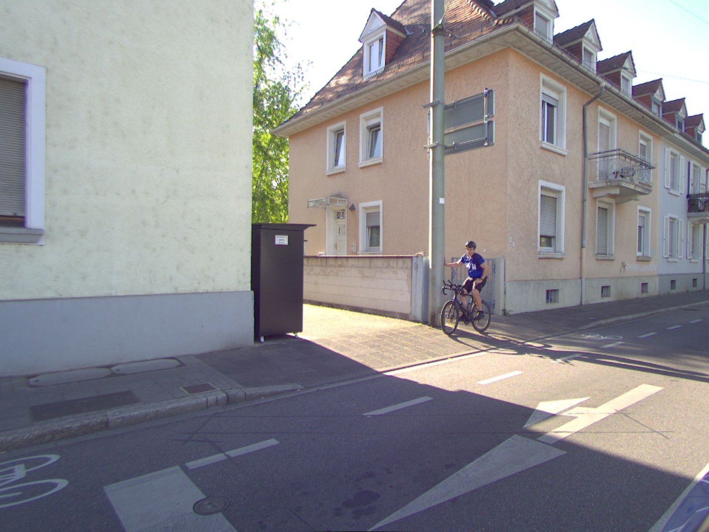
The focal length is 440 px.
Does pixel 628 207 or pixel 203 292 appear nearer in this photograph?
pixel 203 292

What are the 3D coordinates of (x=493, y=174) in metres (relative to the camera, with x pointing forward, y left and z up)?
(12.39, -3.95, 2.49)

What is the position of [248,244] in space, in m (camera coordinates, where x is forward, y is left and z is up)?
(7.22, 1.74, 0.34)

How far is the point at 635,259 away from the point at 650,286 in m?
2.30

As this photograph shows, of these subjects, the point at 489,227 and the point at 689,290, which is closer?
the point at 489,227

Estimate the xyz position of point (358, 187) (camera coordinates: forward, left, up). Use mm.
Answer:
(16951, -174, 2901)

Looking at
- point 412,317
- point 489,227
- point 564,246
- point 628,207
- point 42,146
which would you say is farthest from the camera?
point 628,207

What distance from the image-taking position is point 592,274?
1547cm

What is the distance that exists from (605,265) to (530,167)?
20.0 feet

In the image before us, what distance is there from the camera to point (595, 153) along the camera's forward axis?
49.9 ft

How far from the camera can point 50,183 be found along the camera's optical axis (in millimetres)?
5519

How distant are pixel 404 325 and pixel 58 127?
22.1ft

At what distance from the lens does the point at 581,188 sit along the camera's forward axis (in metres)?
14.8

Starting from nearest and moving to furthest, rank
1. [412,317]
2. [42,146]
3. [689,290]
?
[42,146]
[412,317]
[689,290]

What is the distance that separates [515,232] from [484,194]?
1.37m

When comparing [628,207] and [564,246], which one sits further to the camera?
[628,207]

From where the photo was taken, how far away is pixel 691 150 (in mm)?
22815

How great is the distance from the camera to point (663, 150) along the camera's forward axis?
20.1 m

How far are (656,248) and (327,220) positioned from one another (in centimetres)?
1482

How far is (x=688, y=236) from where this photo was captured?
22579 millimetres

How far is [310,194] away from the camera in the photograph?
1955 cm

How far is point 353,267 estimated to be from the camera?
1179 cm

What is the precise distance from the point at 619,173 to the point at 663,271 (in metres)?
6.92
